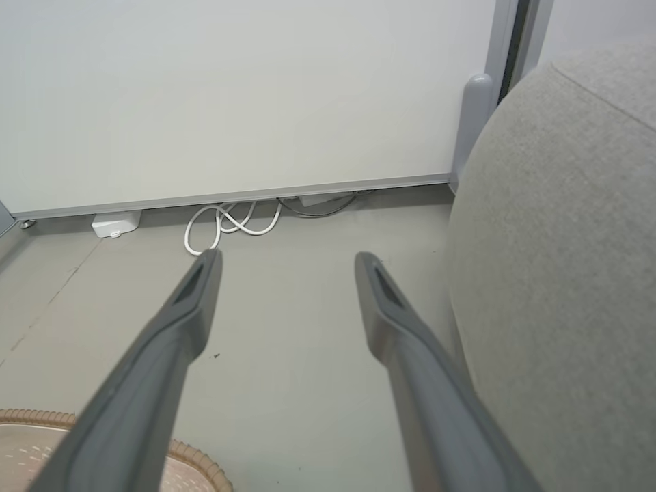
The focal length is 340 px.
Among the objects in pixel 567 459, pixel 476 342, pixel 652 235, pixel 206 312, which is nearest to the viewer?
pixel 206 312

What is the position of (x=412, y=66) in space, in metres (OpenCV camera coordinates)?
(0.121, -0.262, 0.500)

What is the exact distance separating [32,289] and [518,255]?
2.601ft

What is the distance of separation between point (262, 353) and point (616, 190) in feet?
1.359

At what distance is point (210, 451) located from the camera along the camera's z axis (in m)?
0.369

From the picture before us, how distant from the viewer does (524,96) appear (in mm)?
255

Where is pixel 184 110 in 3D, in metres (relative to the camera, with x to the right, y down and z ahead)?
(-0.238, -0.224, 0.529)

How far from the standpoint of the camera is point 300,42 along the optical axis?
471mm

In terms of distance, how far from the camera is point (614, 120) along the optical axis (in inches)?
6.84

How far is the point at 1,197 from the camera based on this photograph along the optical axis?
2.081ft

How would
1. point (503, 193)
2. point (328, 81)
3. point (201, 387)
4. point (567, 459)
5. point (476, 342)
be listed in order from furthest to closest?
point (328, 81)
point (201, 387)
point (476, 342)
point (503, 193)
point (567, 459)

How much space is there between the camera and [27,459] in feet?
0.908

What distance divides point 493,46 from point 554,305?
453mm

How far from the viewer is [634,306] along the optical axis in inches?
5.31

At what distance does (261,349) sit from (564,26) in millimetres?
607

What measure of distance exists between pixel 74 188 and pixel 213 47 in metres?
0.419

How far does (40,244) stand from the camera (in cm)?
70.0

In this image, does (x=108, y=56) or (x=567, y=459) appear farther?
(x=108, y=56)

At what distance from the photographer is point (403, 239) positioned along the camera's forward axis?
24.41 inches

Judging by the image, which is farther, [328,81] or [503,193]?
[328,81]

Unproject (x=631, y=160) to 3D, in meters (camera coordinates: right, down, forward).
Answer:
(0.132, -0.038, 0.156)

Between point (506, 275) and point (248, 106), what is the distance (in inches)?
17.99
